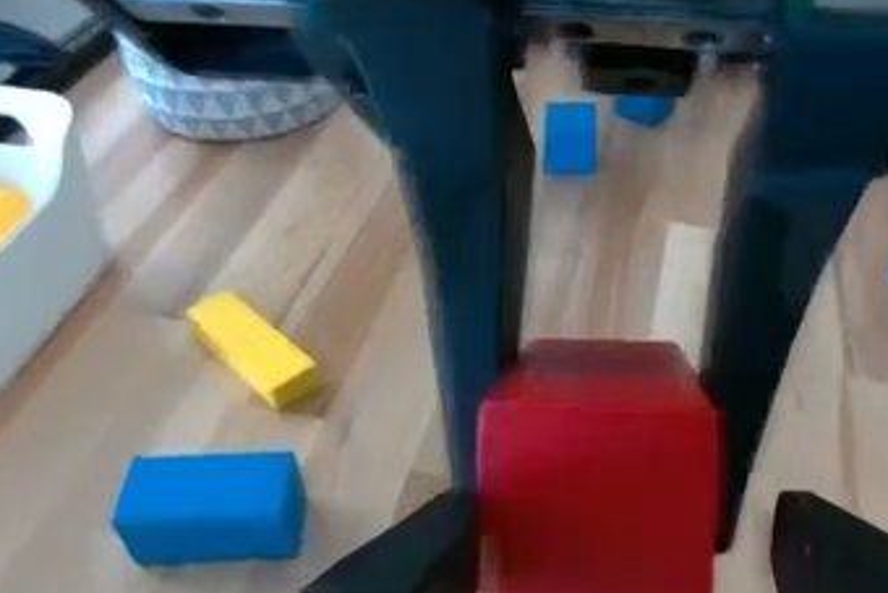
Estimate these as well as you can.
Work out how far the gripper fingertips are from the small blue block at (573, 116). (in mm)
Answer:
I'd put it at 429 mm.
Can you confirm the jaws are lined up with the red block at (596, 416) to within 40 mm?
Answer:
yes
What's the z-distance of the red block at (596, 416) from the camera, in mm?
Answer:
The depth is 105 mm.
